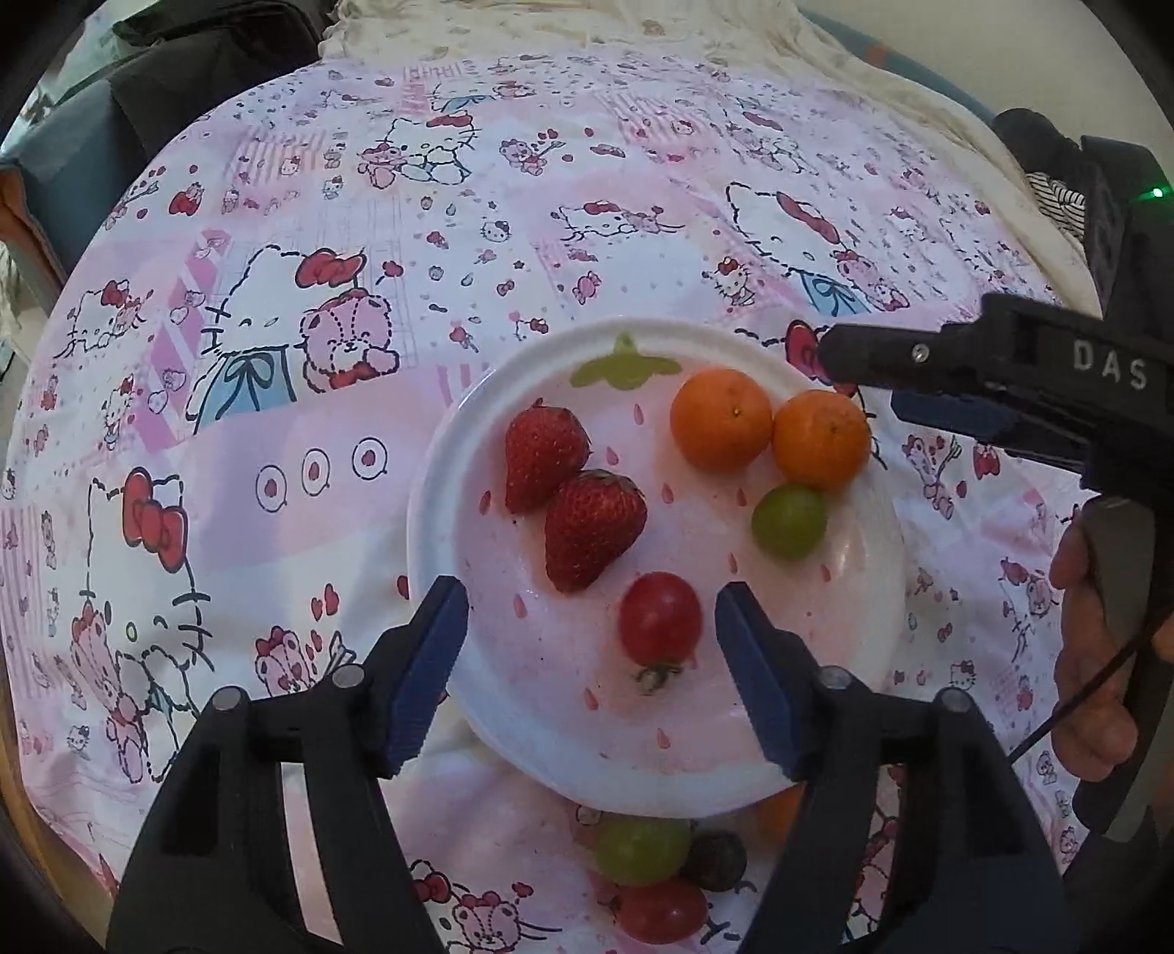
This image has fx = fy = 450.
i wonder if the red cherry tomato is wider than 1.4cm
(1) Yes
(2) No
(1)
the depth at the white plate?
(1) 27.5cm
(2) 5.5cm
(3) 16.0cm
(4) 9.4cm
(3)
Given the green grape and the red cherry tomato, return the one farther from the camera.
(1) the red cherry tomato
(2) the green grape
(2)
